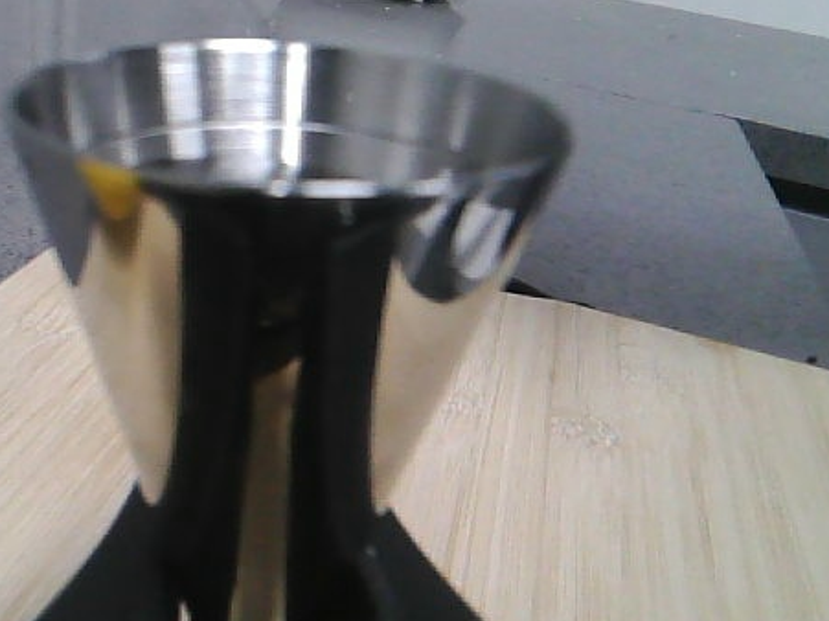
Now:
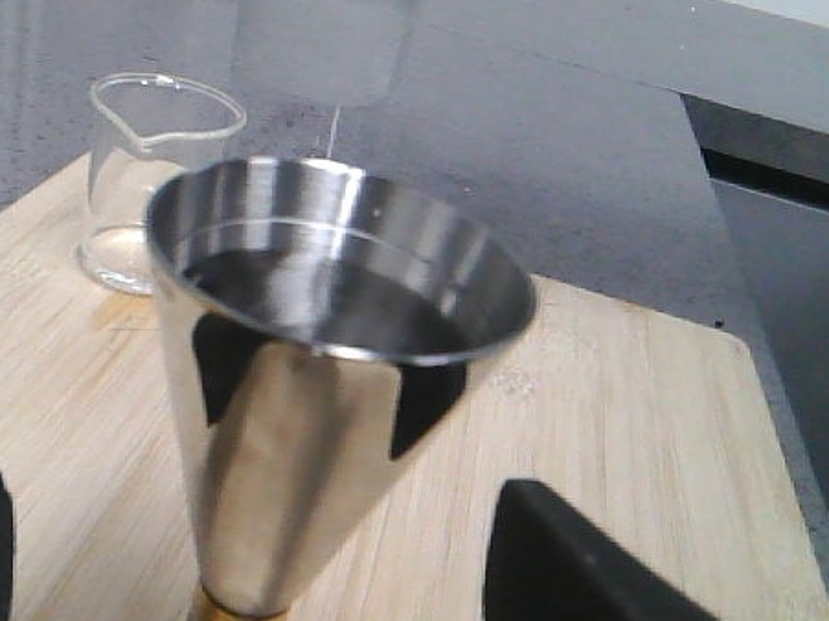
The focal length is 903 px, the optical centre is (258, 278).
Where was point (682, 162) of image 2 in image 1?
[748, 189]
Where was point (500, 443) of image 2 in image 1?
[586, 504]
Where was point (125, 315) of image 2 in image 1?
hidden
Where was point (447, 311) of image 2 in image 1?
moved
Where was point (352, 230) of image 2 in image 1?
moved
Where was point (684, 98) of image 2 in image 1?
[742, 123]
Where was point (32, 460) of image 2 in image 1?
[55, 539]
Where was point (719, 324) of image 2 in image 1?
[812, 359]
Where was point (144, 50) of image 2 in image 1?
hidden
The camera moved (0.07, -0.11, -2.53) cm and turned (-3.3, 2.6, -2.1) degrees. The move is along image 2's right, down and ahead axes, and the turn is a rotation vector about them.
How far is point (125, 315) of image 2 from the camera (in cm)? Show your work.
Same point in image 1: hidden, so can't triangulate
Estimated depth ≈ 29.3 cm
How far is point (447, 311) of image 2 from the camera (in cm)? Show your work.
Same point in image 1: it moved, so can't triangulate
Estimated depth ≈ 11.6 cm
